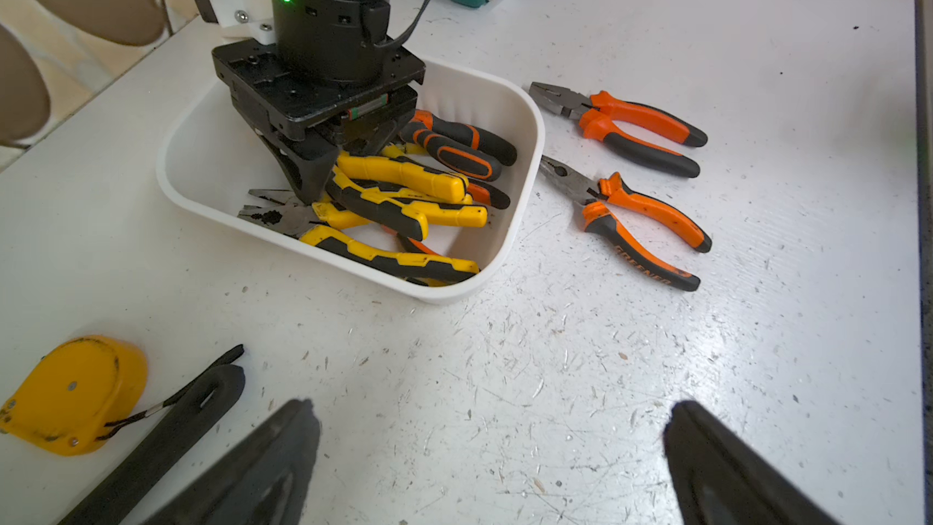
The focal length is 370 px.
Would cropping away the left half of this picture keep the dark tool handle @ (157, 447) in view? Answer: no
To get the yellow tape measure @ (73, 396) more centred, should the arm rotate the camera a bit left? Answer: yes
